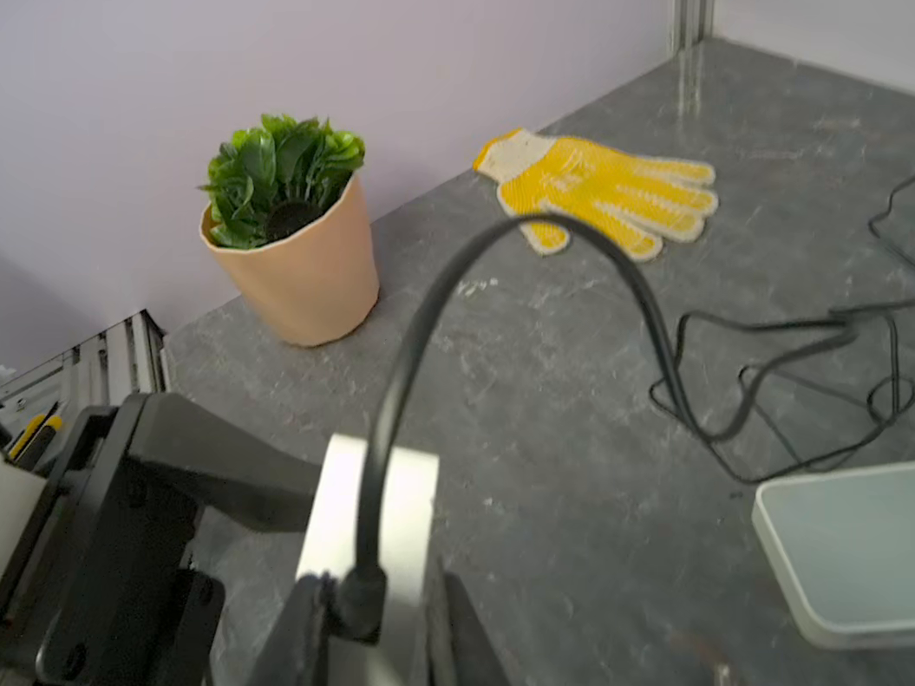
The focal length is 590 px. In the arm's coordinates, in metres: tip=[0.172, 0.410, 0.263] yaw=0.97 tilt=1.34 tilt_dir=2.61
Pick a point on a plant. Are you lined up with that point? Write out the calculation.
Plant: at (283, 166)
Spot straight below the gripper: (369, 608)
Error right in the image ≈ -0.102 m
Error up in the image ≈ 0.356 m
Image right, in the arm's axes = (cos(yaw), sin(yaw)) = (cos(0.97), sin(0.97)) = (0.565, 0.825)
Image up, in the arm's axes = (-sin(yaw), cos(yaw)) = (-0.825, 0.565)
Move = error right * image right + error up * image up = -0.102 * (0.565, 0.825) + 0.356 * (-0.825, 0.565) = (-0.351, 0.117) m
New position = tip + move = (0.172, 0.410) + (-0.351, 0.117) = (-0.179, 0.527) m
Length of the move = sqrt((-0.351)^2 + 0.117^2) = 0.370 m
Lined up (within 0.02 m)? 0.370 >= 0.02, so no
